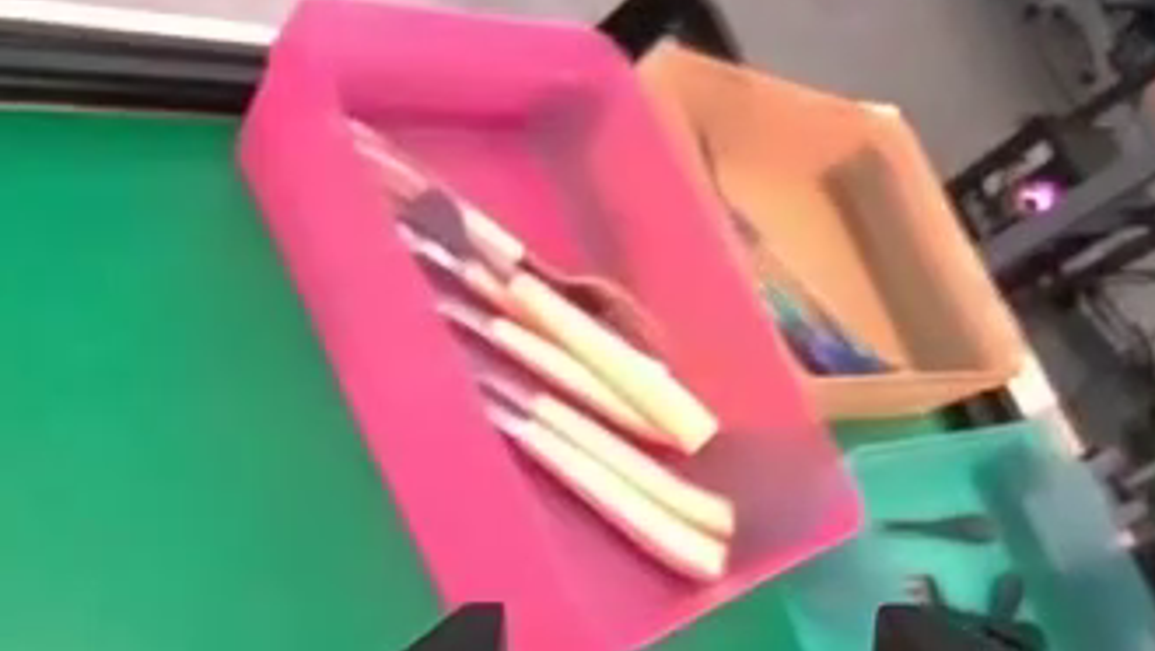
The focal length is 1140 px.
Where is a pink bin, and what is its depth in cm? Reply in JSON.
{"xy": [502, 99], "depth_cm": 52.0}
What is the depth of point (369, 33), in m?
0.428
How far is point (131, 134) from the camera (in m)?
0.406
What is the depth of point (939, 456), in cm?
67.6
